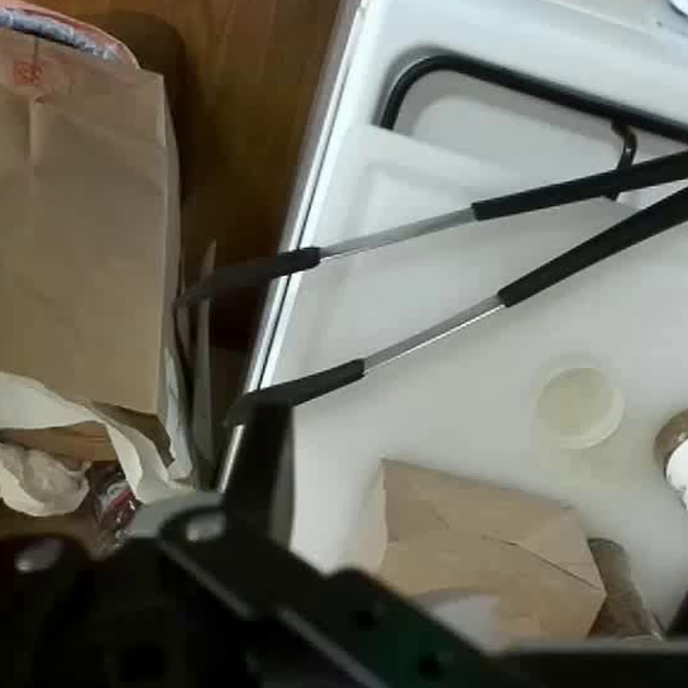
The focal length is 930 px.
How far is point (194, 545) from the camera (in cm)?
11.1
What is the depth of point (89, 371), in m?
0.590
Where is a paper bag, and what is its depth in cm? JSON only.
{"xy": [455, 535], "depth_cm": 44.5}
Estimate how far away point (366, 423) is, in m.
0.475
